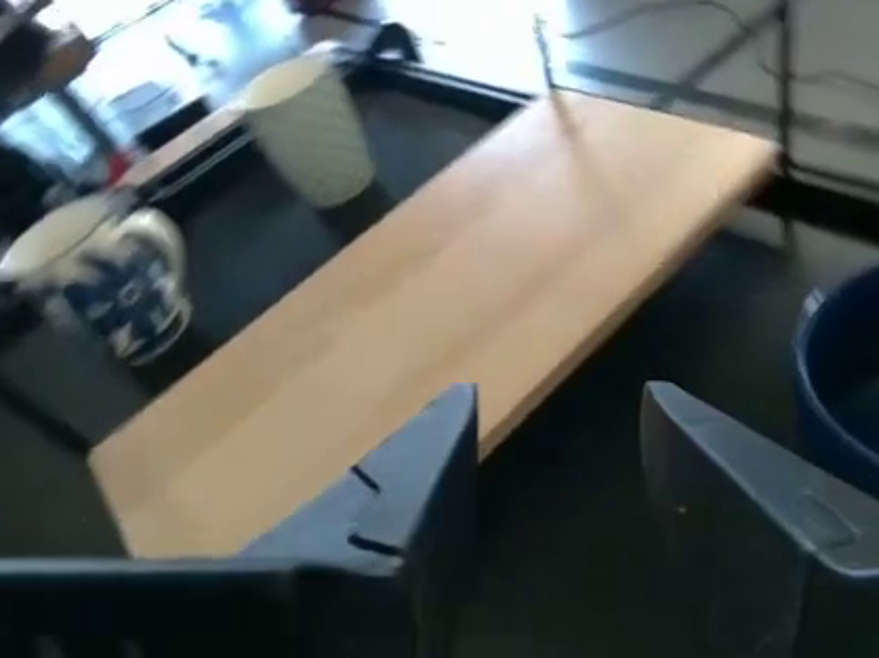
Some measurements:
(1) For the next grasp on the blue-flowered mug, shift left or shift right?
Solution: Left
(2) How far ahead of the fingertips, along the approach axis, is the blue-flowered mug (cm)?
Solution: About 30.6 centimetres
